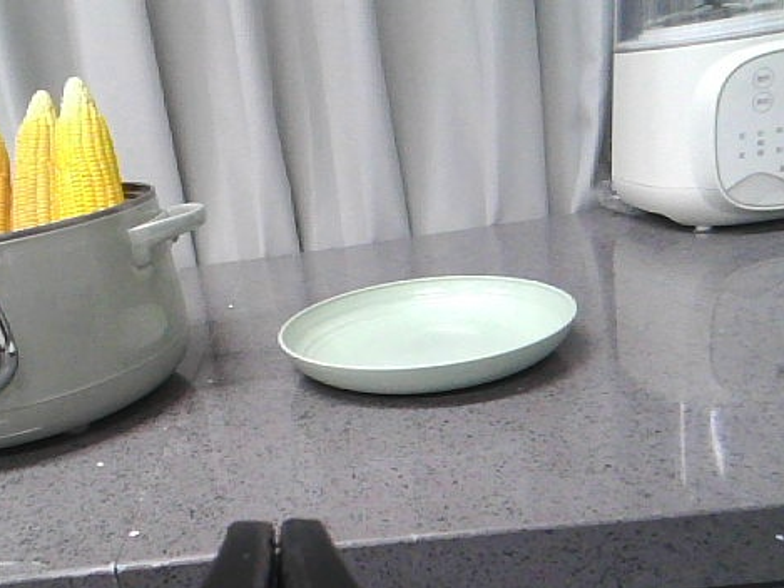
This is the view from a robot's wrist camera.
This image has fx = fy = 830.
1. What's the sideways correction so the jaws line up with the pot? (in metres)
0.15 to the left
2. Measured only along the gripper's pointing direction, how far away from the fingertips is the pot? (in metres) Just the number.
0.34
